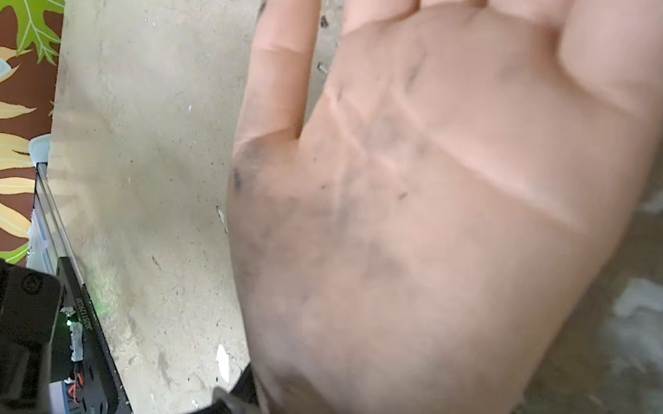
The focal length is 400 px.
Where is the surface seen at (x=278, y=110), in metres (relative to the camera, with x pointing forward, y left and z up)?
(0.109, 0.015, 0.024)

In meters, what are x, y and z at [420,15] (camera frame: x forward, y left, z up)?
(0.095, -0.018, 0.039)

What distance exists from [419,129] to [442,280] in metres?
0.028

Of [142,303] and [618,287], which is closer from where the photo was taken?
[618,287]

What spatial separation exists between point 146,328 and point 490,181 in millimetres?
267

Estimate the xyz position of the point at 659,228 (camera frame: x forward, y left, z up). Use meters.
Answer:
(0.104, -0.066, -0.004)

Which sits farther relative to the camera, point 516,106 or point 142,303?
point 142,303

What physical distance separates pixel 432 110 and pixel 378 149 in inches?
0.48

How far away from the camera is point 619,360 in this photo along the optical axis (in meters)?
0.108

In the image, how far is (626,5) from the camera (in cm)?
8.0

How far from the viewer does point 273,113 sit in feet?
0.357

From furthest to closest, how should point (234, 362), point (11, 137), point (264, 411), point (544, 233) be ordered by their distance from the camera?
1. point (11, 137)
2. point (234, 362)
3. point (264, 411)
4. point (544, 233)

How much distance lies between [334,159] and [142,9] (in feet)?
0.862

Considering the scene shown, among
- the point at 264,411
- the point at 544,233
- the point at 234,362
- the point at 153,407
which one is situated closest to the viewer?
the point at 544,233

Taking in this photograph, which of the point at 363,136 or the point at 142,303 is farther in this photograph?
the point at 142,303

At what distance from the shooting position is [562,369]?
0.375ft

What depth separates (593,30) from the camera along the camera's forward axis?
0.081 meters

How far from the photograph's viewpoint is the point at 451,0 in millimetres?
95

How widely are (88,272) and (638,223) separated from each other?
40.9 cm

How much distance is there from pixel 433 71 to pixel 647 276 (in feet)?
0.205

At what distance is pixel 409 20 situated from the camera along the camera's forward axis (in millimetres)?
96

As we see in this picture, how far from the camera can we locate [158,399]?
0.261 m

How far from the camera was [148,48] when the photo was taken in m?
0.273
